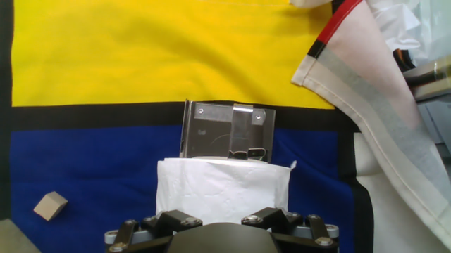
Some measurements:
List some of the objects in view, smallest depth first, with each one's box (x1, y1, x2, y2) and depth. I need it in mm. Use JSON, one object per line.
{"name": "small wooden block", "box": [34, 191, 68, 221], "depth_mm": 319}
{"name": "colorful cloth", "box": [0, 0, 379, 253], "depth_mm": 350}
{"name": "clear plastic bag", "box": [409, 0, 451, 66], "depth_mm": 361}

